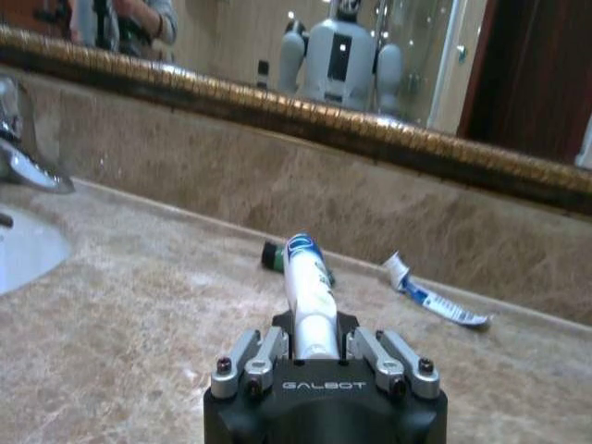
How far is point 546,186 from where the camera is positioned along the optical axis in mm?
445

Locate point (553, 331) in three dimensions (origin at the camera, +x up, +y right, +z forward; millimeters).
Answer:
(-113, 371, 433)

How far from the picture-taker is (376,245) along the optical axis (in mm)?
496

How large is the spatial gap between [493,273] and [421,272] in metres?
0.112

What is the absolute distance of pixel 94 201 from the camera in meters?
0.477

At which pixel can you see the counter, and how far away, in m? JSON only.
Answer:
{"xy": [139, 296], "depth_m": 0.289}

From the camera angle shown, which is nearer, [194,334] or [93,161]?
[194,334]

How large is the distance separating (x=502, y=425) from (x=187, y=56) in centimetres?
251.6

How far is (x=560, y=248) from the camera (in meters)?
0.463

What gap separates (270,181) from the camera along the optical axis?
1.651ft

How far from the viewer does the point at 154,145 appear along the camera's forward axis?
520 millimetres

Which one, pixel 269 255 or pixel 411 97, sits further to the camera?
pixel 411 97

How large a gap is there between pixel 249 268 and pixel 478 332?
0.984ft

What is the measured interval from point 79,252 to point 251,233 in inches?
9.50

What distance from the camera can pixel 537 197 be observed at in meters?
0.455

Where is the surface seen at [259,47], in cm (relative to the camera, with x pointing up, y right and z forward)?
(122.0, -35.1, 270.4)

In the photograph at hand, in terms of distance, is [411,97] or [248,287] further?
[411,97]

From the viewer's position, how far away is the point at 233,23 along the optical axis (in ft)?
8.871
